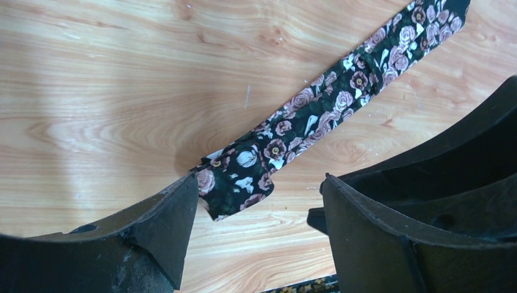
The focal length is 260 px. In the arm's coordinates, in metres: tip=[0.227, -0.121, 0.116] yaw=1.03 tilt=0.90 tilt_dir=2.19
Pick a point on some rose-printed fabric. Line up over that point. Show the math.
Rose-printed fabric: pixel (236, 171)
Spot straight below the gripper: (223, 163)
Gap right in the picture ≈ 0.008 m
Gap up in the picture ≈ -0.006 m
Picture right, in the arm's axes = (cos(yaw), sin(yaw)) = (cos(1.03), sin(1.03)) = (0.515, 0.857)
Picture up, in the arm's axes = (-sin(yaw), cos(yaw)) = (-0.857, 0.515)
Move = gap right × picture right + gap up × picture up = 0.008 × (0.515, 0.857) + (-0.006) × (-0.857, 0.515) = (0.009, 0.004) m
New position = tip + move = (0.227, -0.121) + (0.009, 0.004) = (0.236, -0.117) m
Distance to move = √(0.009² + 0.004²) = 0.010 m
Lined up to begin with (within 0.02 m)? 0.010 < 0.02, so yes
